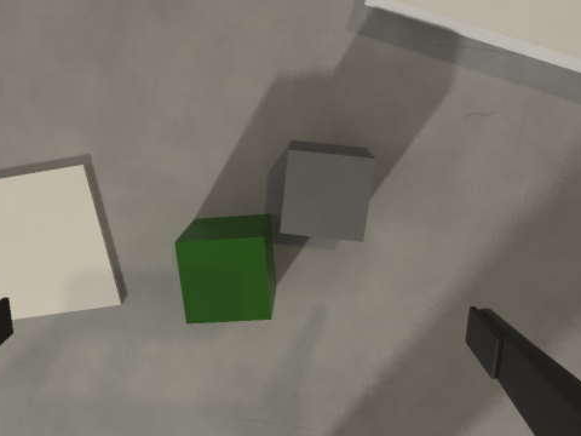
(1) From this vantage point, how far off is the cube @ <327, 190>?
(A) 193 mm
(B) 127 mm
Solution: (A) 193 mm
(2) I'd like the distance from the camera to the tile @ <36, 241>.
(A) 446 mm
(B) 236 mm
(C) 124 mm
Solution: (B) 236 mm
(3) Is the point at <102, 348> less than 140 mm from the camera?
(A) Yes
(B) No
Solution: (B) No
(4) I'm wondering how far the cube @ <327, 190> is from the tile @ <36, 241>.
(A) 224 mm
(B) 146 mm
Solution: (B) 146 mm
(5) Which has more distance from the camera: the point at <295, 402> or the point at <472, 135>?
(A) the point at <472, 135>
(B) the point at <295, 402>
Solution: (B) the point at <295, 402>
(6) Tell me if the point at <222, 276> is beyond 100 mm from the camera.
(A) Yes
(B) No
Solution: (A) Yes
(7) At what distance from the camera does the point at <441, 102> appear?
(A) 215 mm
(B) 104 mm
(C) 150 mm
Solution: (A) 215 mm
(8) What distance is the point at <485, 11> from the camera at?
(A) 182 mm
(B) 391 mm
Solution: (A) 182 mm
